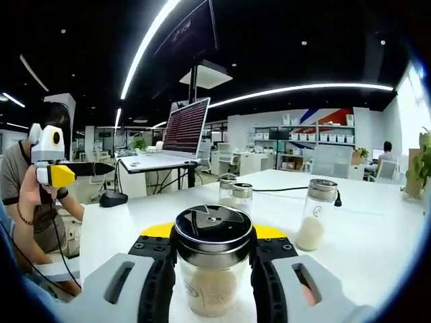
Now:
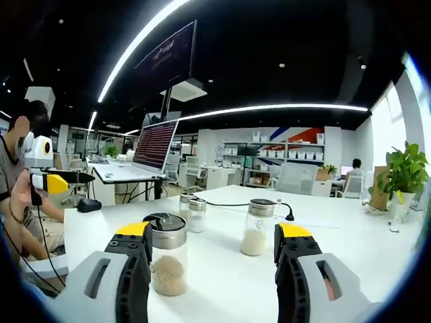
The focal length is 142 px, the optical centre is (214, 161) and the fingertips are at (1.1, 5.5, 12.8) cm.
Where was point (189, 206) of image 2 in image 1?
[232, 192]
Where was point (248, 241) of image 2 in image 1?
[306, 233]
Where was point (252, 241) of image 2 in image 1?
[310, 233]
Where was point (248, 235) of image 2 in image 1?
[306, 224]
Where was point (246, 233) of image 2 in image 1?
[303, 223]
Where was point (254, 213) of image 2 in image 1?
[315, 196]
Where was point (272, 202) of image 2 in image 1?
[334, 182]
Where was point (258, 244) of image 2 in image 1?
[317, 236]
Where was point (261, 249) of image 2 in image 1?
[319, 242]
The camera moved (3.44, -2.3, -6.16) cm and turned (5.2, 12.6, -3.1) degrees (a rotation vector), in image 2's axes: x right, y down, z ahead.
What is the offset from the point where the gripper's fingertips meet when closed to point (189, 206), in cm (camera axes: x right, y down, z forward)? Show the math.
Match in image 1: (232, 192)
Lens distortion: too large to triangulate
Depth: about 35.8 cm
Right of the camera: about -6.5 cm
Down from the camera: about 11.9 cm
From the fingertips = (right, down, depth) - fingertips = (-6.5, 11.9, 35.8) - (1.1, 5.5, 12.8) = (-7.6, 6.4, 23.0) cm
Between the fingers? no
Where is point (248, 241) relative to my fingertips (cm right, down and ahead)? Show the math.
Match in image 1: (306, 233)
Lens distortion: too large to triangulate
Depth: about 25.8 cm
Right of the camera: about 7.2 cm
Down from the camera: about 17.0 cm
From the fingertips = (right, down, depth) - fingertips = (7.2, 17.0, 25.8) - (1.1, 5.5, 12.8) = (6.1, 11.5, 13.0) cm
Between the fingers? no
